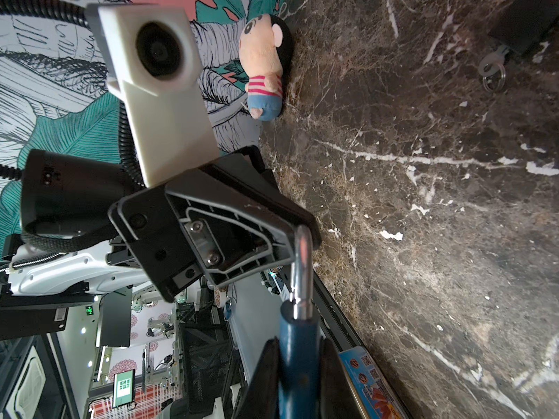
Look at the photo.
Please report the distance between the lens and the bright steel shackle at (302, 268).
7.8 cm
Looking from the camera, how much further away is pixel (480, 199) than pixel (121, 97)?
5.6 cm
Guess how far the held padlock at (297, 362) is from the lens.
7.0 cm
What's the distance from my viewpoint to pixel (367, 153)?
29.8 cm
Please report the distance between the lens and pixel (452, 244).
20.2 cm
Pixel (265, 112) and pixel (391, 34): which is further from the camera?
pixel (265, 112)
